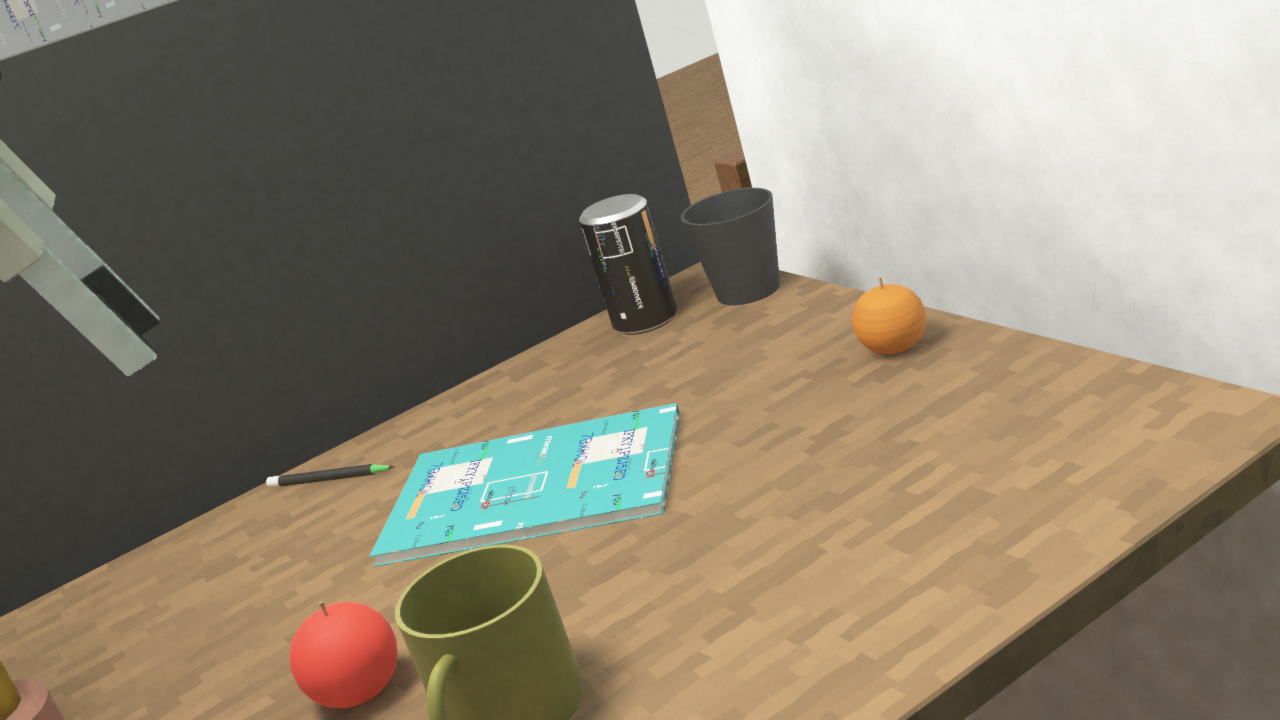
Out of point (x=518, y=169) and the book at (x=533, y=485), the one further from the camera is point (x=518, y=169).
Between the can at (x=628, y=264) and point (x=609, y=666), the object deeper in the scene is the can at (x=628, y=264).
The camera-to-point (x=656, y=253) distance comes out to 1.3 m.
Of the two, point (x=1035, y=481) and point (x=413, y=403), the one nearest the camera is point (x=1035, y=481).
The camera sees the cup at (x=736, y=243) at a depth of 1.3 m.
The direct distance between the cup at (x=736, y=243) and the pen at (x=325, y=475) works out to 0.4 m.
